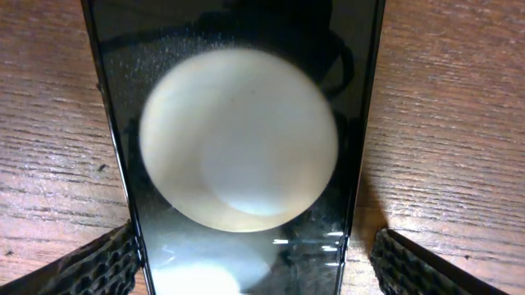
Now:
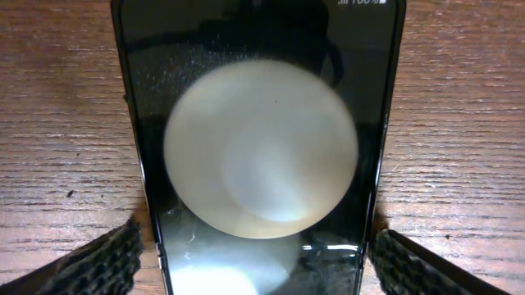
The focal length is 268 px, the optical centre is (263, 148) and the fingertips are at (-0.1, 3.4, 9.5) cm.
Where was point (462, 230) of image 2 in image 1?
[480, 253]
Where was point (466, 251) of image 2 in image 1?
[480, 273]
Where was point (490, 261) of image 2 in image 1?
[500, 285]
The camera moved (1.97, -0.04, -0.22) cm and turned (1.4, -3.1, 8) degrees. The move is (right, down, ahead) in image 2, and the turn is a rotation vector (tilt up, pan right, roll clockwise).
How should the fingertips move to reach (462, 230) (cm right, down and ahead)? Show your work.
Same point in image 1: (480, 253)
Lens distortion: small
With the camera's turn undone = (480, 253) rotated by (-1.4, 3.1, -8) degrees = (521, 232)
Disparity in x = 521 − 462 = 59 px
Pixels from centre = 521 − 263 = 258 px
Depth = (focal length × move right − pixels from centre × move ahead) / disparity = (268 × 1.97 − 258 × (-0.22)) / 59 = (527.96 − (-56.76)) / 59 = 584.72 / 59 = 9.9 cm
Right of the camera = (x − centre x) × depth / focal length = (462 − 263) × 9.9 / 268 = 7.4 cm
Down from the camera = (y − centre y) × depth / focal length = (230 − 148) × 9.9 / 268 = 3.0 cm
From the fingertips = (right, down, depth) − fingertips = (7.4, 3.0, 9.9) − (-0.1, 3.4, 9.5) = (7.5, -0.4, 0.4) cm
If I closed now, would that point be between the fingertips? no
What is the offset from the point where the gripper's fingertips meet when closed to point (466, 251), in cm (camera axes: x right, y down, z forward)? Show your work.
Same point in image 1: (480, 273)
Lens distortion: small
With the camera's turn undone = (480, 273) rotated by (-1.4, 3.1, -8) degrees = (525, 253)
Disparity in x = 525 − 466 = 59 px
Pixels from centre = 525 − 263 = 262 px
Depth = (focal length × move right − pixels from centre × move ahead) / disparity = (268 × 1.97 − 262 × (-0.22)) / 59 = (527.96 − (-57.64)) / 59 = 585.6 / 59 = 9.9 cm
Right of the camera ≈ 7.7 cm
Down from the camera ≈ 3.9 cm
From the fingertips = (right, down, depth) − fingertips = (7.7, 3.9, 9.9) − (-0.1, 3.4, 9.5) = (7.8, 0.5, 0.4) cm
If I closed now, would that point be between the fingertips? no
